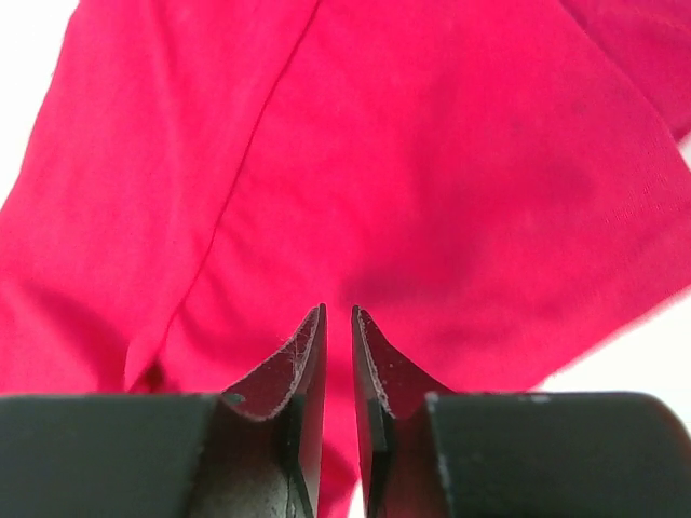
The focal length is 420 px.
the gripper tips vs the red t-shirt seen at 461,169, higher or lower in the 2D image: lower
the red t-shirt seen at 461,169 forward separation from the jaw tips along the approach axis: 1.7 inches
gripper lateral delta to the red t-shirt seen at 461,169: right by 1.8 inches
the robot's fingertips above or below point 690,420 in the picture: above
